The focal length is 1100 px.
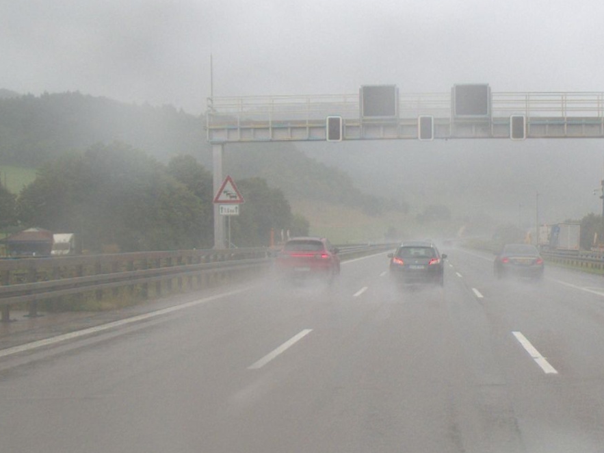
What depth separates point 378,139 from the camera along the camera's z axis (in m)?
45.0

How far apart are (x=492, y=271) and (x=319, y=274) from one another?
11.0 m

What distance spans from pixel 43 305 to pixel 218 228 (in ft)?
59.7

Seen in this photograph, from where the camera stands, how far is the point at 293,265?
118ft

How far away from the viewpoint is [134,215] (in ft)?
135

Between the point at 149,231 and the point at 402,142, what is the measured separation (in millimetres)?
10762

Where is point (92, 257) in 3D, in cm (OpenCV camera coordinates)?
(-537, 77, 2961)

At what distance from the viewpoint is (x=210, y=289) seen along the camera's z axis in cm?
4135

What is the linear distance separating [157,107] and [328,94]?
7.28 metres

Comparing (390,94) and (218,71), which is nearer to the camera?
(218,71)

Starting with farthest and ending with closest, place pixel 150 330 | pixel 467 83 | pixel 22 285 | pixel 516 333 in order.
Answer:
pixel 467 83, pixel 150 330, pixel 22 285, pixel 516 333

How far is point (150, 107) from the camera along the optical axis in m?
41.2

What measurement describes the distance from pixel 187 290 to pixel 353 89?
1032cm

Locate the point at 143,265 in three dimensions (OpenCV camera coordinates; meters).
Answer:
(-5.72, 1.35, 41.36)

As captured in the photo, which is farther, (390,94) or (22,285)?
(390,94)

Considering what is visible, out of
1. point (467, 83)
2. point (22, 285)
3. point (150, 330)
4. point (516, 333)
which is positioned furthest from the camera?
point (467, 83)

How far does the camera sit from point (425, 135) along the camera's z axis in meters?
44.6

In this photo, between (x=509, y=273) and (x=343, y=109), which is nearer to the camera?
(x=509, y=273)

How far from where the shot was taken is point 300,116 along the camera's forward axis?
44767 mm

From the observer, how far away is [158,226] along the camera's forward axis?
136 ft

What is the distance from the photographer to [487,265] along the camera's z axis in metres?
44.4

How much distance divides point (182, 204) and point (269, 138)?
19.0 ft

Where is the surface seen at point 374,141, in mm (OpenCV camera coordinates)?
(2923, -3277, 44942)
